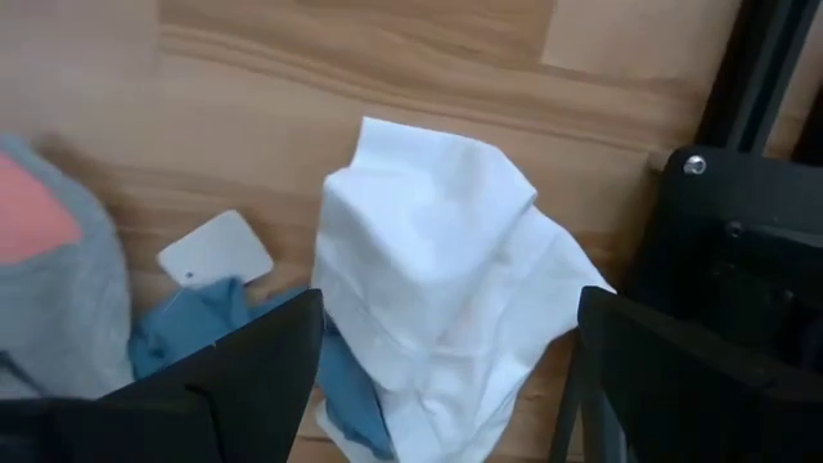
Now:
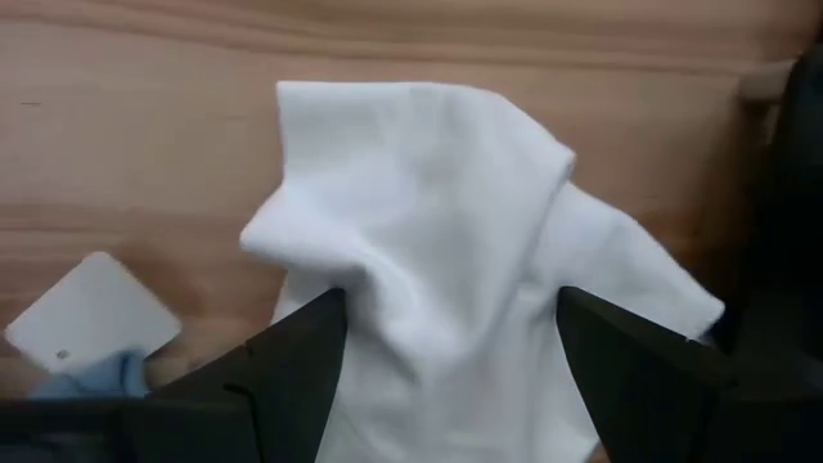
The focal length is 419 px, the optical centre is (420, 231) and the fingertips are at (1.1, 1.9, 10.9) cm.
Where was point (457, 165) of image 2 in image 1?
[467, 185]
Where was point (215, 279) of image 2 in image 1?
[295, 239]
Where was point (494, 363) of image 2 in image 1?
[473, 305]
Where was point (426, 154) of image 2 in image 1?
[449, 177]
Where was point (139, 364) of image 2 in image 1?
[240, 288]
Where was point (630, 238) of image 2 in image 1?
[567, 246]
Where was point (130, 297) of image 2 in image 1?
[249, 242]
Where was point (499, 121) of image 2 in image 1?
[496, 165]
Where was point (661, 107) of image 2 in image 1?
[597, 165]
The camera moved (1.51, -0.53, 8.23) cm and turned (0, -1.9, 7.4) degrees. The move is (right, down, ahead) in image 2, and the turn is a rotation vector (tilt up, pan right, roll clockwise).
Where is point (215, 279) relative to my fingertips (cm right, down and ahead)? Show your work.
Match in image 1: (295, 239)
Lens distortion: small
Corrected for the turn = (295, 239) rotated by (0, 1.9, -7.4) degrees = (312, 254)
Disparity in x = 312 − 215 = 97 px
Pixels from centre = 312 − 420 = -108 px
Depth = (focal length × move right − pixels from centre × move ahead) / disparity = (419 × 1.51 − (-108) × 8.23) / 97 = (632.69 − (-888.84)) / 97 = 1521.53 / 97 = 15.7 cm
Right of the camera = (x − centre x) × depth / focal length = (215 − 420) × 15.7 / 419 = -7.7 cm
Down from the camera = (y − centre y) × depth / focal length = (279 − 231) × 15.7 / 419 = 1.8 cm
From the fingertips = (right, down, depth) − fingertips = (-7.7, 1.8, 15.7) − (1.1, 1.9, 10.9) = (-8.8, -0.1, 4.8) cm
Would the fingertips close on that exact spot? no
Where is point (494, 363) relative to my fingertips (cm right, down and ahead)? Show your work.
Match in image 1: (473, 305)
Lens distortion: small
Corrected for the turn = (473, 305) rotated by (0, 1.9, -7.4) degrees = (496, 297)
Disparity in y = 297 − 363 = -66 px
Pixels from centre = 297 − 231 = 66 px
Depth = (focal length × move down − pixels from centre × move ahead) / disparity = (419 × (-0.53) − 66 × 8.23) / (-66) = (-222.07 − 543.18) / (-66) = -765.25 / (-66) = 11.6 cm
Right of the camera = (x − centre x) × depth / focal length = (494 − 420) × 11.6 / 419 = 2.0 cm
Down from the camera = (y − centre y) × depth / focal length = (363 − 231) × 11.6 / 419 = 3.7 cm
From the fingertips = (right, down, depth) − fingertips = (2.0, 3.7, 11.6) − (1.1, 1.9, 10.9) = (0.9, 1.8, 0.7) cm
Would the fingertips close on that exact spot? no
